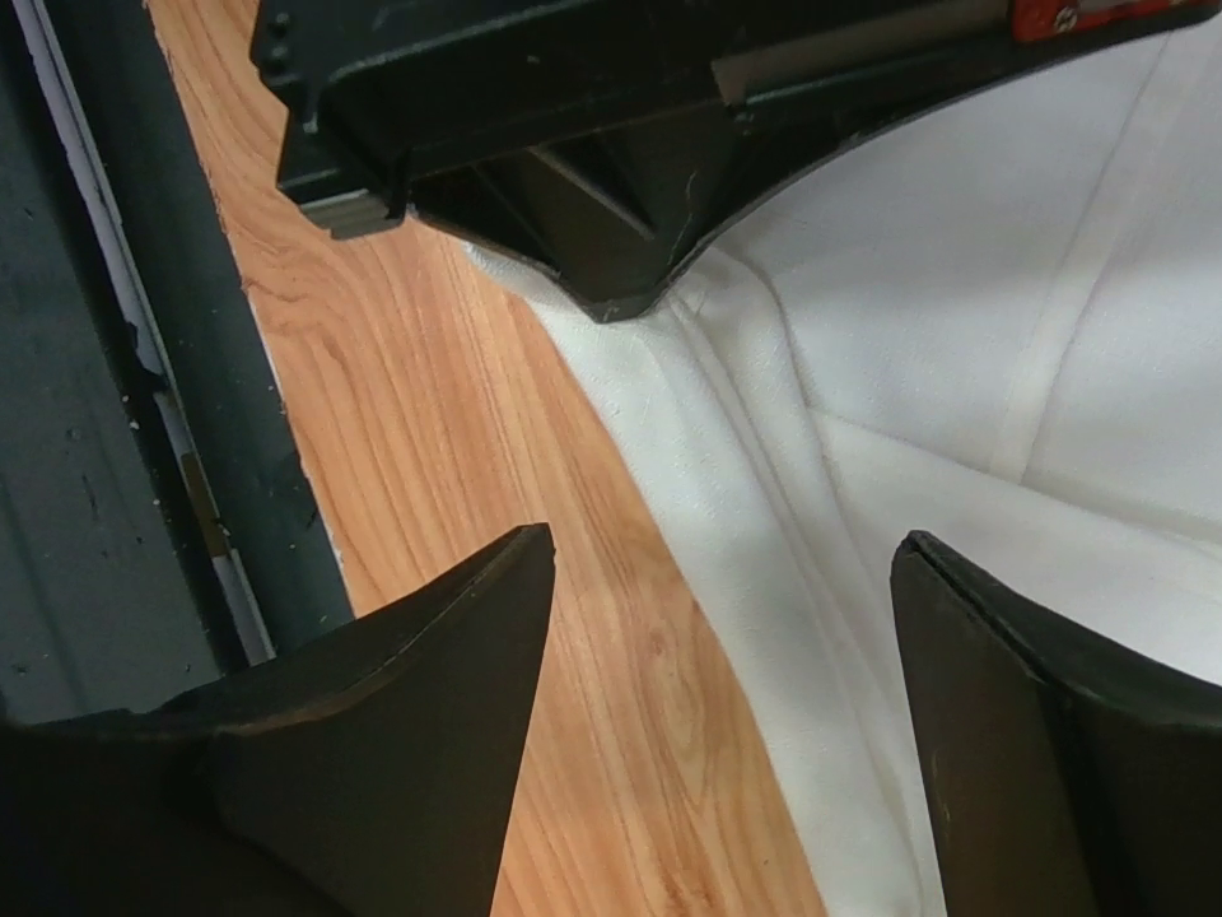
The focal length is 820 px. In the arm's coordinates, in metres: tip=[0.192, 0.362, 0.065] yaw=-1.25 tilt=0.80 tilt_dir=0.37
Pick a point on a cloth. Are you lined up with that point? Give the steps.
Cloth: at (1118, 335)
Spot straight below the gripper: (729, 509)
Error right in the image ≈ 0.090 m
Error up in the image ≈ 0.041 m
Image right, in the arm's axes = (cos(yaw), sin(yaw)) = (cos(-1.25), sin(-1.25)) = (0.315, -0.949)
Image up, in the arm's axes = (-sin(yaw), cos(yaw)) = (0.949, 0.315)
Move = error right × image right + error up × image up = 0.090 × (0.315, -0.949) + 0.041 × (0.949, 0.315) = (0.067, -0.072) m
New position = tip + move = (0.192, 0.362) + (0.067, -0.072) = (0.259, 0.290) m
Distance to move = √(0.067² + (-0.072)²) = 0.098 m
Lined up (within 0.02 m)? 0.098 ≥ 0.02, so no
